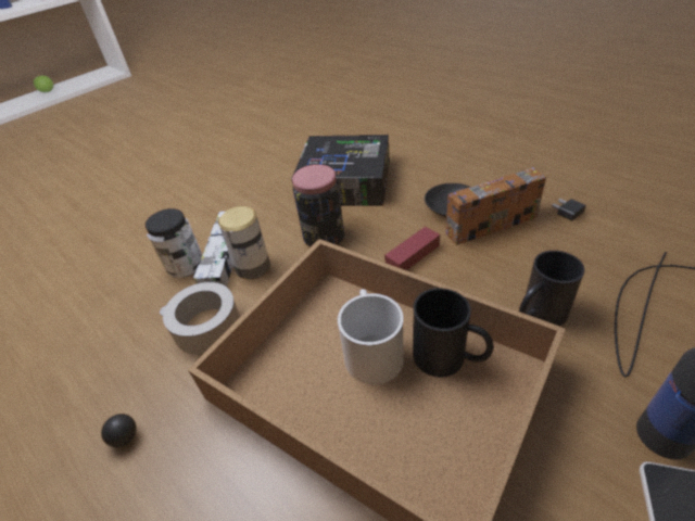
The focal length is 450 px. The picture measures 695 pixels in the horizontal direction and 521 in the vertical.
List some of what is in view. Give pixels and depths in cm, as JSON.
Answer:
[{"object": "box", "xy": [494, 205], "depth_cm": 80.8}, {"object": "mug", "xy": [371, 327], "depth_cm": 68.3}, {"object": "charger", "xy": [570, 208], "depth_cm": 85.5}]

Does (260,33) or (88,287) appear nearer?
(88,287)

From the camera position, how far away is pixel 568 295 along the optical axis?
0.637 metres

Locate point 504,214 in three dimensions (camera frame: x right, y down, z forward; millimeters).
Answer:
(290, -85, 833)

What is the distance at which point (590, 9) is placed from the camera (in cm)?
177.5

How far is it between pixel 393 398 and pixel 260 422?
0.597ft

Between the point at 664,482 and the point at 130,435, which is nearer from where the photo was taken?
the point at 664,482

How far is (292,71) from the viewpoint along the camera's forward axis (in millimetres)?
1586

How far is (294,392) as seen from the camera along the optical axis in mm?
640

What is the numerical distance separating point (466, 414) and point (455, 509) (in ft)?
0.392

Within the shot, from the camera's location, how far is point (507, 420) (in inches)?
22.86

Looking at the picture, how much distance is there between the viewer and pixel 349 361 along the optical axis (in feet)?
2.060

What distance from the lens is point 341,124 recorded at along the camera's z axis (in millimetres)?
1248

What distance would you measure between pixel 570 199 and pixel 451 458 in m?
0.575

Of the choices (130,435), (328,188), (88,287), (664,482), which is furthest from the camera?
(88,287)

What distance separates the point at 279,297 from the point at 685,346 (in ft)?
1.949

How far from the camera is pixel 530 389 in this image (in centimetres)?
61.0

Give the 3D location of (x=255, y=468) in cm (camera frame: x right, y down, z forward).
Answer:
(-11.6, 26.2, 56.9)
